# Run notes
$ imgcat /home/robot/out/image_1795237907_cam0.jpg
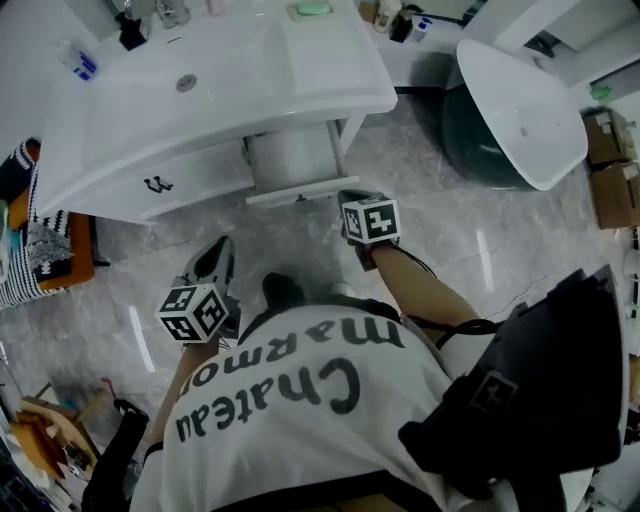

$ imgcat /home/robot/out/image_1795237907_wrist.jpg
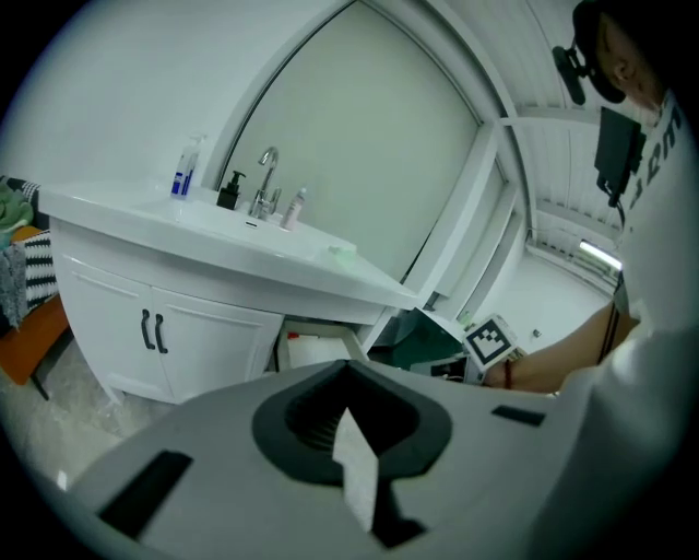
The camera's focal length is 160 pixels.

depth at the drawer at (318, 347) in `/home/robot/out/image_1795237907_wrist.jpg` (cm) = 50
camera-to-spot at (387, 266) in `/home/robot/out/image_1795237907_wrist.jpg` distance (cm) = 138
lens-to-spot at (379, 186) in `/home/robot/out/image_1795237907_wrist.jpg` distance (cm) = 100
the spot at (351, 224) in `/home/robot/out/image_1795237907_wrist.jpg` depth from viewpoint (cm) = 106
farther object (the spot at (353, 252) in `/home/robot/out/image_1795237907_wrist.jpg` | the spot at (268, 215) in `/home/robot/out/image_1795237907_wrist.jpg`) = spot at (353, 252) in `/home/robot/out/image_1795237907_wrist.jpg`
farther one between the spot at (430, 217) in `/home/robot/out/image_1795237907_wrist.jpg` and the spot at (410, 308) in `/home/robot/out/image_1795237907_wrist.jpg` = spot at (430, 217) in `/home/robot/out/image_1795237907_wrist.jpg`
